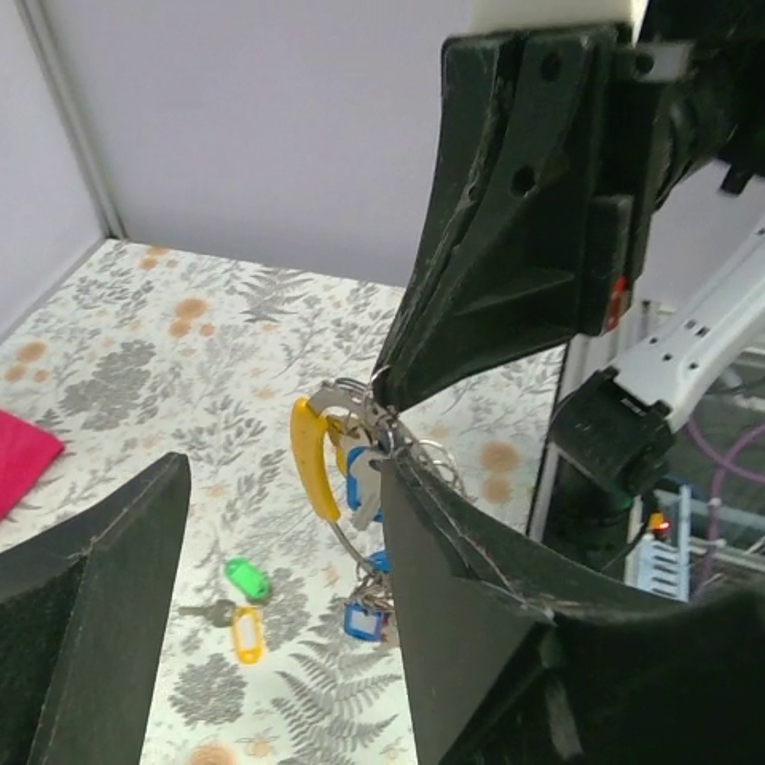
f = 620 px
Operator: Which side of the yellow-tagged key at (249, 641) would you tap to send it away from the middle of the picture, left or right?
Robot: Right.
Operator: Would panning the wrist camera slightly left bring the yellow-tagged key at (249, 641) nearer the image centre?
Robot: Yes.
